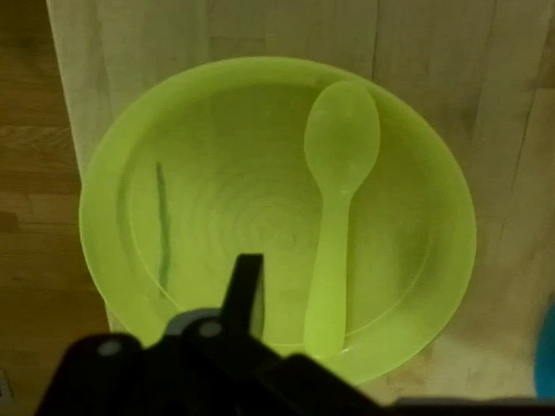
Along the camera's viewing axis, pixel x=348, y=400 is 3.4 in out.
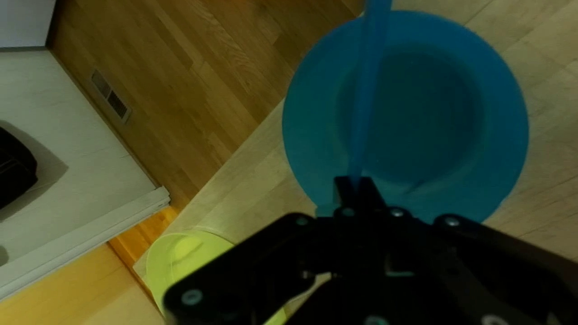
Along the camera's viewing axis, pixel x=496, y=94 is 6.2 in out.
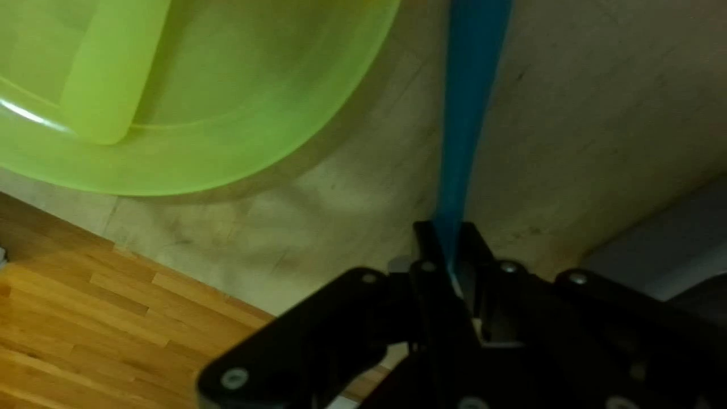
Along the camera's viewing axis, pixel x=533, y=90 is 5.8 in out.
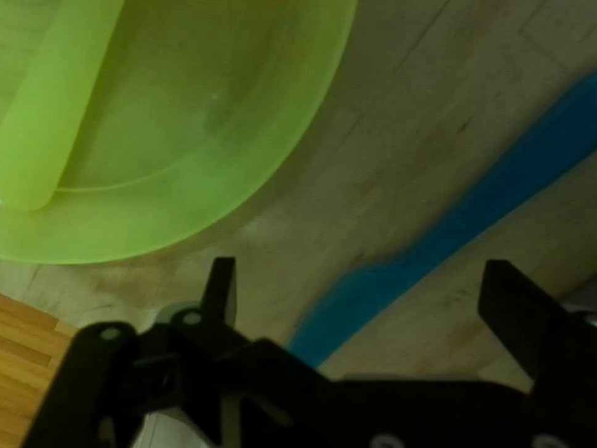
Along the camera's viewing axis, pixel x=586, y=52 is 5.6 in out.
